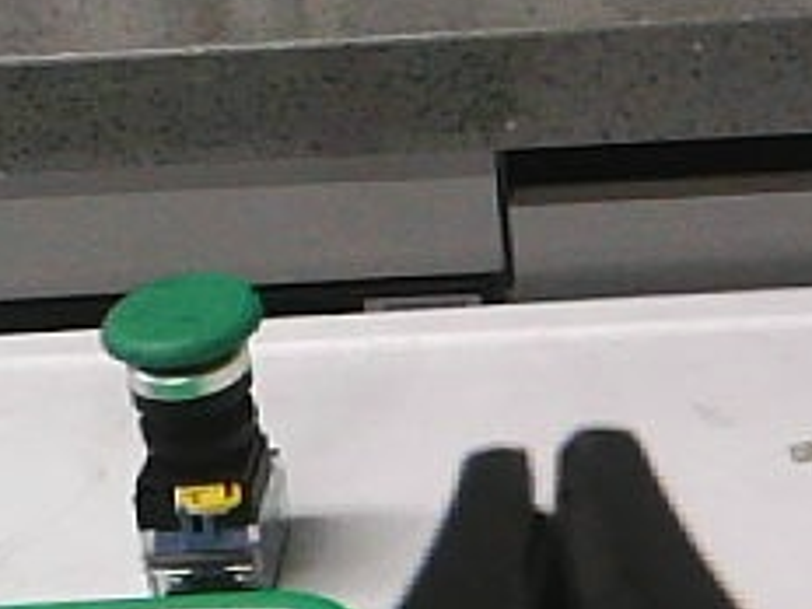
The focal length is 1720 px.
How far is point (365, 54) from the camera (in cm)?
52.5
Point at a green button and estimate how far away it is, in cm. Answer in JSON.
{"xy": [176, 323], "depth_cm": 41.3}
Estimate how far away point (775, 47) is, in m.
0.520
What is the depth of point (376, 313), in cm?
56.7
